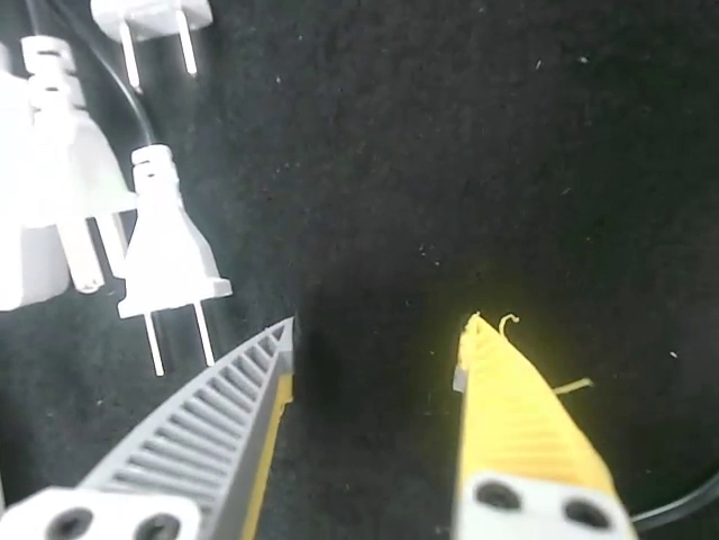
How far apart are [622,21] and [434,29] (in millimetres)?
46

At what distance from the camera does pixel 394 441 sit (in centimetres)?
13.0

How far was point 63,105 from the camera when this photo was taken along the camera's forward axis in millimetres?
108

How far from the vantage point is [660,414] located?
129mm

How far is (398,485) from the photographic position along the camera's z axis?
13.0 centimetres

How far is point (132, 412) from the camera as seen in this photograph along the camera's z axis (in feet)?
0.426

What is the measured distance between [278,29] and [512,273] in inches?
3.27

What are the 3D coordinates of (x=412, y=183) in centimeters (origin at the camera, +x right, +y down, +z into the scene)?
(1.7, -1.9, 12.6)

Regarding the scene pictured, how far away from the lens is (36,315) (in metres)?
0.129

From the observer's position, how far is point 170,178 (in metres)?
0.118

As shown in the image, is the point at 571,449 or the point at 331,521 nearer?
the point at 571,449

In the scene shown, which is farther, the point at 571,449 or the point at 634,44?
the point at 634,44

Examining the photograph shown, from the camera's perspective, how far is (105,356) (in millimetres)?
129

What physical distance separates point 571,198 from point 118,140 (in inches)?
4.34

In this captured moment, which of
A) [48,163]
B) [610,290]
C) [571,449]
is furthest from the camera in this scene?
[610,290]

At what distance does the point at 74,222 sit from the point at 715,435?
0.160 m

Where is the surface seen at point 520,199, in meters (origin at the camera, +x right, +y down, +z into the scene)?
(0.043, -0.015, 0.126)

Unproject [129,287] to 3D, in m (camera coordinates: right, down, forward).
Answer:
(-0.048, 0.006, 0.114)

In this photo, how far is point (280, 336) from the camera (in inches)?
4.48

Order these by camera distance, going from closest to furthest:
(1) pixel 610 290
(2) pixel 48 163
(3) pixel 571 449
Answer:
(3) pixel 571 449 < (2) pixel 48 163 < (1) pixel 610 290

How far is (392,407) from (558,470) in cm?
5.2

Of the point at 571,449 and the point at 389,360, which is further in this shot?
the point at 389,360

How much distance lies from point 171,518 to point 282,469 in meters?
0.068
